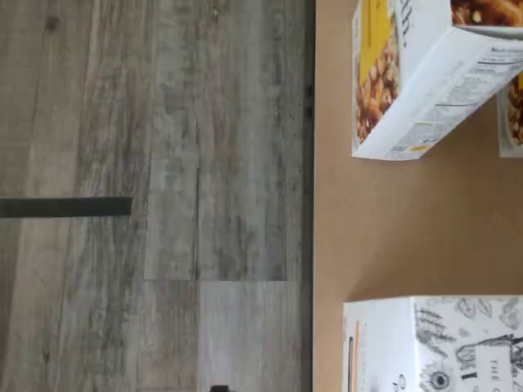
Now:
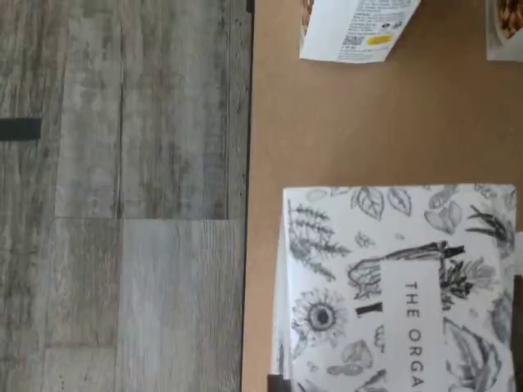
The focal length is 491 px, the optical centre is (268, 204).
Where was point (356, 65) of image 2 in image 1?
[397, 162]
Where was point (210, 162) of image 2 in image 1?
[270, 233]
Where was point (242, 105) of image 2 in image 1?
[296, 185]
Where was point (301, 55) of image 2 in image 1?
[353, 155]
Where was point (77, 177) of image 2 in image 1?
[161, 246]
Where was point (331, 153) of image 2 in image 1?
[379, 232]
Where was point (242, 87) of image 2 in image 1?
[295, 170]
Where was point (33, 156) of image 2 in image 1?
[125, 229]
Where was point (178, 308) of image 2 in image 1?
[247, 357]
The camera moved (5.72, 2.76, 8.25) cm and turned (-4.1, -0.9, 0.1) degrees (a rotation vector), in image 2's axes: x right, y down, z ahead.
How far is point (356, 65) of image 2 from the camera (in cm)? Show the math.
Same point in image 1: (397, 162)
Lens distortion: small
Corrected for the turn = (397, 162) rotated by (4.1, 0.9, -0.1) degrees = (406, 126)
Shift in y = 126 - 65 = 61 px
Pixels from centre = 126 - 204 = -78 px
Depth = (focal length × move down - pixels from centre × move ahead) / shift = (491 × 2.76 - (-78) × 8.25) / 61 = (1355.16 - (-643.5)) / 61 = 1998.66 / 61 = 32.8 cm
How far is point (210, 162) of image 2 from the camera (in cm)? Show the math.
Same point in image 1: (270, 233)
Lens distortion: small
Corrected for the turn = (270, 233) rotated by (4.1, 0.9, -0.1) degrees = (278, 198)
Shift in x = 278 - 210 = 68 px
Pixels from centre = 278 - 268 = 10 px
Depth = (focal length × move right - pixels from centre × move ahead) / shift = (491 × 5.72 - 10 × 8.25) / 68 = (2808.52 - 82.5) / 68 = 2726.02 / 68 = 40.1 cm
